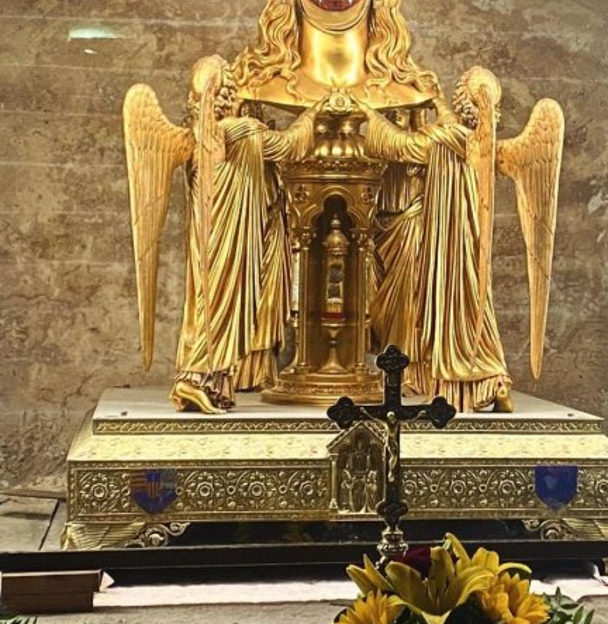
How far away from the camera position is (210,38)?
5593 mm

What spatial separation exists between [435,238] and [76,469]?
4.53 ft

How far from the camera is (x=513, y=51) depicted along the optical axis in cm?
570

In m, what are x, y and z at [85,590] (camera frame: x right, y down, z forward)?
(-0.53, 0.68, 3.44)

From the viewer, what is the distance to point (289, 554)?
306cm

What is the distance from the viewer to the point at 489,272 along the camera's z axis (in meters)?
4.53

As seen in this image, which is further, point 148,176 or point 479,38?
point 479,38

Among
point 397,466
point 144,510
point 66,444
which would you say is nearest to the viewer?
point 397,466

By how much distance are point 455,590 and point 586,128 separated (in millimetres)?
4304

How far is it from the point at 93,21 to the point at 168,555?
3063 millimetres

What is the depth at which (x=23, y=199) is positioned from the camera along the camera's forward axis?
5.49m

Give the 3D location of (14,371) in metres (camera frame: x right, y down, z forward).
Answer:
(-1.13, 0.23, 5.48)

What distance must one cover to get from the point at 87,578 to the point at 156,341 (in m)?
2.19

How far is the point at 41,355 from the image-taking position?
5.50 meters

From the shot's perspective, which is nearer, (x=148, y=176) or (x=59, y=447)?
(x=148, y=176)

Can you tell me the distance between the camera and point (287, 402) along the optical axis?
15.0 ft

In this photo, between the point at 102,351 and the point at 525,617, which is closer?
the point at 525,617

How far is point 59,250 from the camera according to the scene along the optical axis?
5515 millimetres

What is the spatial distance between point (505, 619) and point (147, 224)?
2.94 meters

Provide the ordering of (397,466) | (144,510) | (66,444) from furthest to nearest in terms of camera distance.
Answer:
(66,444) > (144,510) > (397,466)

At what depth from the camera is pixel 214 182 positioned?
442cm

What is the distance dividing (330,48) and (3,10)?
1509 millimetres

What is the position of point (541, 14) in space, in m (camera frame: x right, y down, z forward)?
(0.98, -1.23, 5.70)
